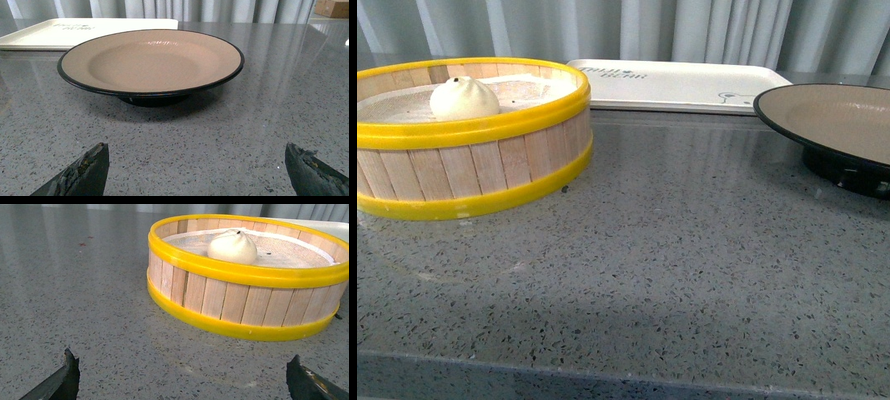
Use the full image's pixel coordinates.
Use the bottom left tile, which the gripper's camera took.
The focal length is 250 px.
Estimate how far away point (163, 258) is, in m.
0.233
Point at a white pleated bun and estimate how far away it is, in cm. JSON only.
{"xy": [232, 246], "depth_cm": 28.0}
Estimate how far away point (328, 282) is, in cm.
19.9
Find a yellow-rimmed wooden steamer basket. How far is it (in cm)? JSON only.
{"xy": [252, 305], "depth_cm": 20.5}
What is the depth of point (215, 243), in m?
0.294
